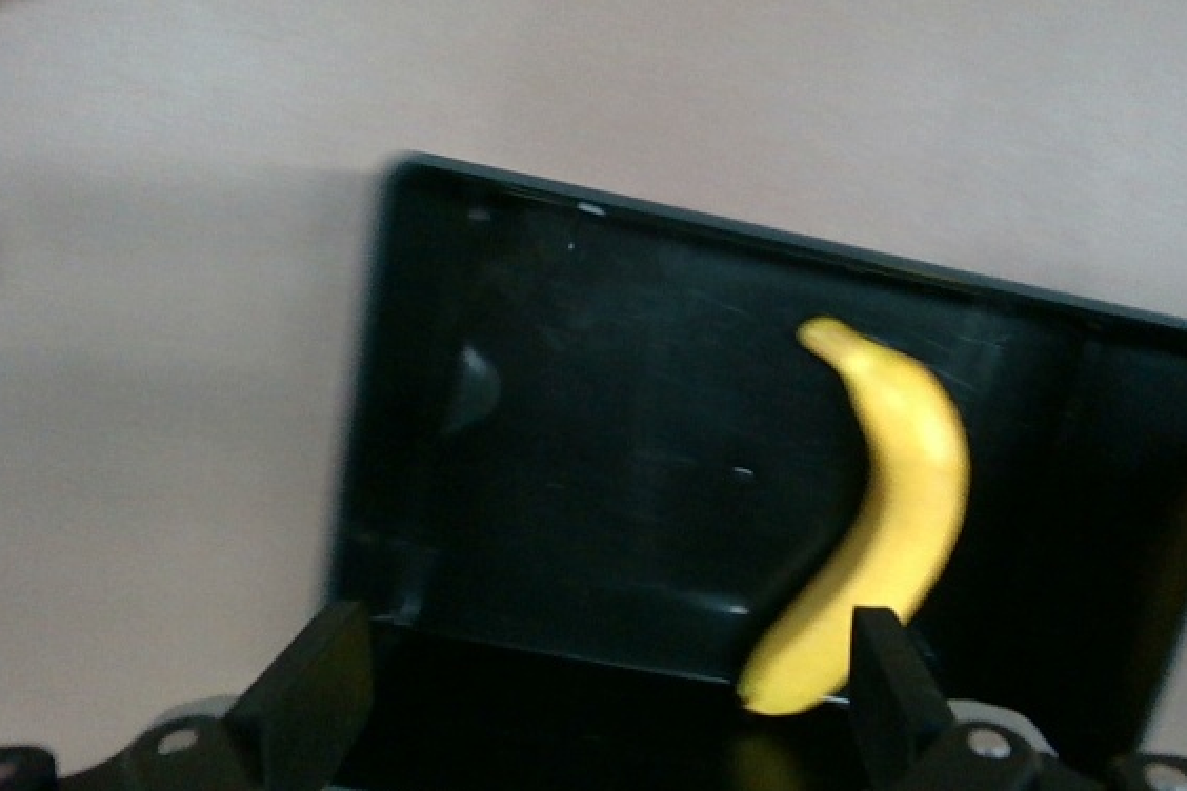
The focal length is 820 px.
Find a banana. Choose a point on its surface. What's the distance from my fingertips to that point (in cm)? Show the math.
Where the fingertips would meet: at (610, 649), depth ≈ 16.4 cm
Banana: at (895, 548), depth ≈ 35.6 cm
Forward = object depth − fingertip depth = 35.6 − 16.4 = 19.2 cm
Right of the fingertips ≈ 11.3 cm
Down from the fingertips ≈ 2.8 cm
Distance = √(forward² + right² + down²) = √(19.2² + 11.3² + 2.8²) = 22.5 cm
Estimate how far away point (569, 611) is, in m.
0.402
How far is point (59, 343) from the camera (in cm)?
36.6
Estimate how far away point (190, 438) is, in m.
0.377
